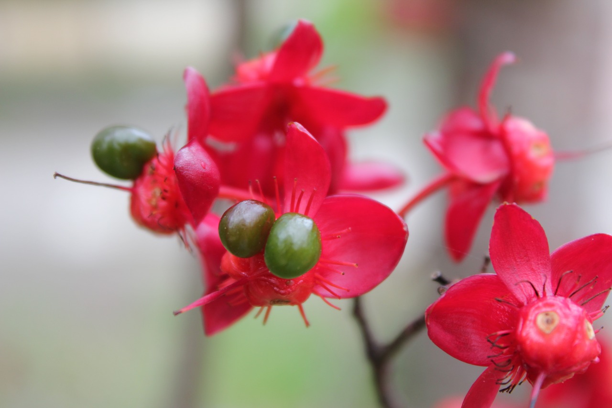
depth reading for the red flower near x=341, y=239 = 4 inches
